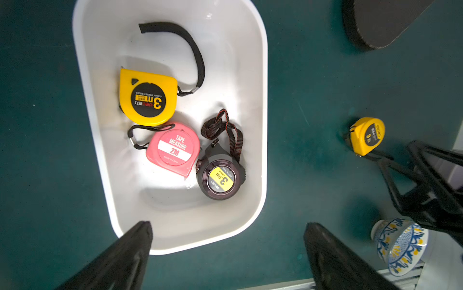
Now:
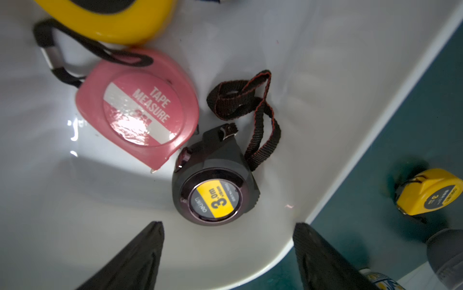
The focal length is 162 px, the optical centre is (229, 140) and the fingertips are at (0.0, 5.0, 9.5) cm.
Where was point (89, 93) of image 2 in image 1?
[151, 149]
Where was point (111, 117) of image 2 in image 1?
[162, 156]
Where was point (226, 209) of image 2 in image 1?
[229, 183]
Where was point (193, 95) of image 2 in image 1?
[194, 133]
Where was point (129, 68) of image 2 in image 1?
[166, 131]
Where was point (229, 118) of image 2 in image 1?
[214, 137]
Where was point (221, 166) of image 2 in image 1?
[216, 159]
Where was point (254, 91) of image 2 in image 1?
[221, 119]
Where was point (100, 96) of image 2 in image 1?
[156, 148]
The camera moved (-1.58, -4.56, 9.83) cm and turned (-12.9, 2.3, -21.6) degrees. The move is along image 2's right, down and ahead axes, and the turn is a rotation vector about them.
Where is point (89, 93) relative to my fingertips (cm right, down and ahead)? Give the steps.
Same point in image 1: (151, 149)
Lens distortion: small
Without the rotation = (151, 149) rotated by (12.9, -2.3, 21.6) degrees = (149, 80)
Disparity in x = 149 − 89 = 60 px
Pixels from centre = 149 − 229 = -80 px
Depth = (focal length × move right − pixels from centre × move ahead) ÷ disparity = (162 × (-1.58) − (-80) × 9.83) ÷ 60 = (-255.96 − (-786.4)) ÷ 60 = 530.44 ÷ 60 = 8.8 cm
Right of the camera ≈ -7.6 cm
Down from the camera ≈ -2.4 cm
Offset = (right, down, depth) − fingertips = (-7.6, -2.4, 8.8) − (0.0, 5.0, 9.5) = (-7.6, -7.4, -0.7) cm
If I closed now, would that point be between the fingertips? no
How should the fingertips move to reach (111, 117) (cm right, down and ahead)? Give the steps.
Same point in image 1: (162, 156)
Lens distortion: small
Without the rotation = (162, 156) rotated by (12.9, -2.3, 21.6) degrees = (159, 92)
Disparity in x = 159 − 111 = 48 px
Pixels from centre = 159 − 229 = -70 px
Depth = (focal length × move right − pixels from centre × move ahead) ÷ disparity = (162 × (-1.58) − (-70) × 9.83) ÷ 48 = (-255.96 − (-688.1)) ÷ 48 = 432.14 ÷ 48 = 9.0 cm
Right of the camera = (x − centre x) × depth ÷ focal length = (111 − 229) × 9.0 ÷ 162 = -6.6 cm
Down from the camera = (y − centre y) × depth ÷ focal length = (117 − 140) × 9.0 ÷ 162 = -1.3 cm
Offset = (right, down, depth) − fingertips = (-6.6, -1.3, 9.0) − (0.0, 5.0, 9.5) = (-6.6, -6.3, -0.5) cm
If I closed now, would that point be between the fingertips? no
